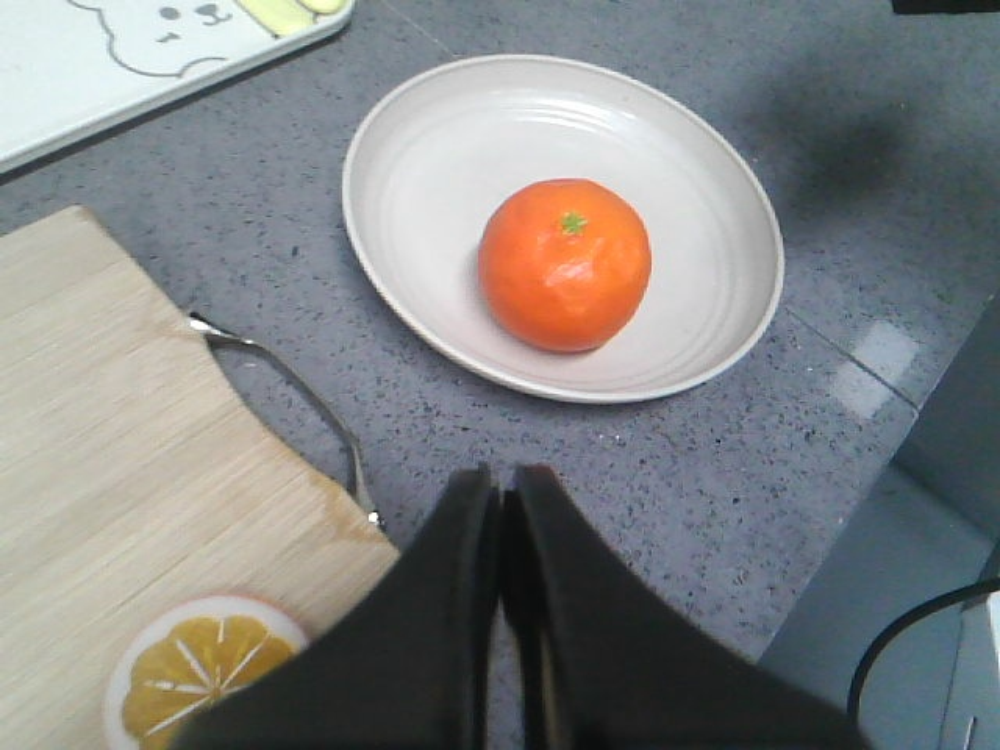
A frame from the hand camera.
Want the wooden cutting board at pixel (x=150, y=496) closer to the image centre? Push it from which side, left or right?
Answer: Left
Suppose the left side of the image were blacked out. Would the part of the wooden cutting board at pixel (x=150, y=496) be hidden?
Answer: Yes
